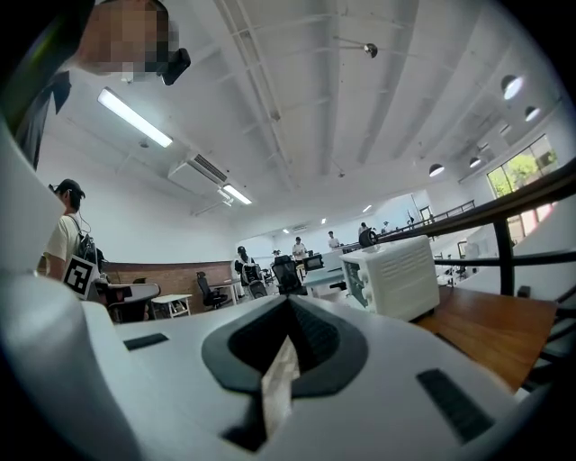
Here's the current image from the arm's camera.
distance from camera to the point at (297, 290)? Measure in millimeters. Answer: 2331
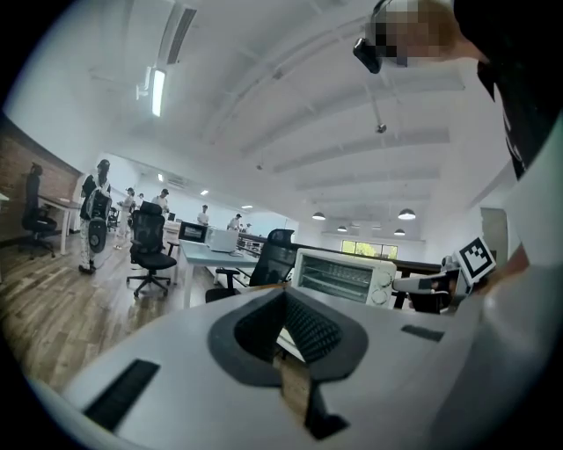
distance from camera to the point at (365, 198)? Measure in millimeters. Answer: 4656
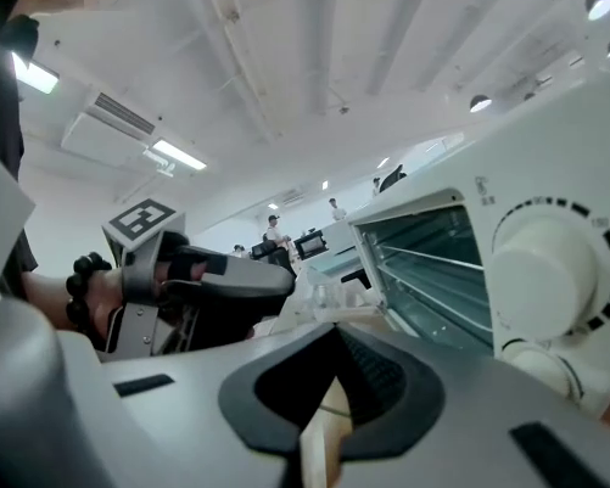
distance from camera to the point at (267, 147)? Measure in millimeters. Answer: 3759
